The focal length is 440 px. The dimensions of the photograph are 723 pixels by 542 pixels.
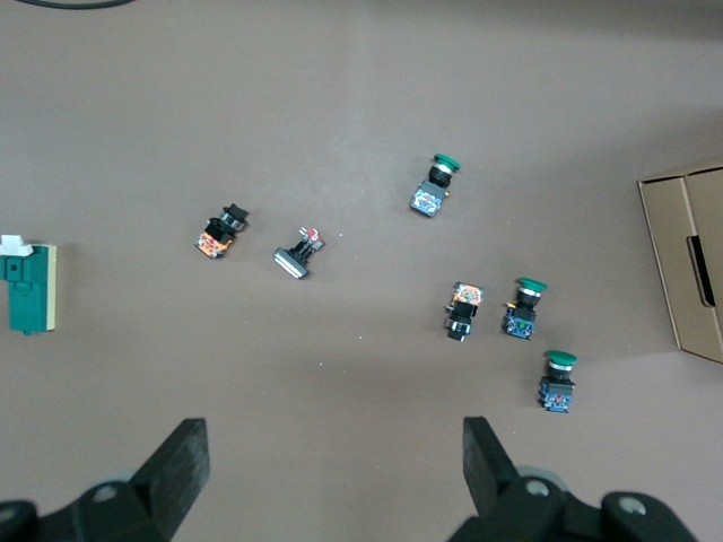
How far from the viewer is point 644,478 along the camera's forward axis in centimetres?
62.2

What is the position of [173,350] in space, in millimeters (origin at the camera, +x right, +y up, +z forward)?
(-275, -112, 626)

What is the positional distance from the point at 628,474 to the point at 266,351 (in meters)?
0.549

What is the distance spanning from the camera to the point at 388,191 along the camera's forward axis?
0.602 m

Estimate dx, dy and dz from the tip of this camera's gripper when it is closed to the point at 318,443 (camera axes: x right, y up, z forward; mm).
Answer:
(-57, -187, 467)

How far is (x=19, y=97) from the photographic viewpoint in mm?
602

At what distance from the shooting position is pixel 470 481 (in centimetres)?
13.7

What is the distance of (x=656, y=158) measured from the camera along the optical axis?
0.589m

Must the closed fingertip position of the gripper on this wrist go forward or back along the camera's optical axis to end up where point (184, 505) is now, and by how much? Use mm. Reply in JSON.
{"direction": "back", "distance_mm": 35}

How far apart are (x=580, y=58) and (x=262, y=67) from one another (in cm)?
42.9

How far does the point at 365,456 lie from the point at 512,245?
0.366m

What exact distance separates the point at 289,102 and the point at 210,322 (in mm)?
327

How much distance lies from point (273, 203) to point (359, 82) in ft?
0.662

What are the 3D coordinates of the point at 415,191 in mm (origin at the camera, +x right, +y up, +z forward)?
(69, 112, 601)

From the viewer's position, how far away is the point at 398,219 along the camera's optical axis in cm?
60.4

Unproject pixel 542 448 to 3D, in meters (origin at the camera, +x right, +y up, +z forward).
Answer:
(0.256, -0.253, 0.623)

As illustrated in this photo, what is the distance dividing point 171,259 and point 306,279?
194mm

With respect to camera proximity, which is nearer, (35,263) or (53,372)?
(35,263)

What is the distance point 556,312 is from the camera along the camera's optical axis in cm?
60.8

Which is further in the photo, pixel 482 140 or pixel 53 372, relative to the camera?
pixel 53 372

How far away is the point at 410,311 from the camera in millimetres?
613

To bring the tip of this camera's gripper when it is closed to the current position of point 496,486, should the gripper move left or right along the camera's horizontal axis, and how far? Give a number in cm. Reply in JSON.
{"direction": "right", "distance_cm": 4.5}

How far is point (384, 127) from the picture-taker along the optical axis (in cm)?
59.6

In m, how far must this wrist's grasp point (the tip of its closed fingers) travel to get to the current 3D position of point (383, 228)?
0.460
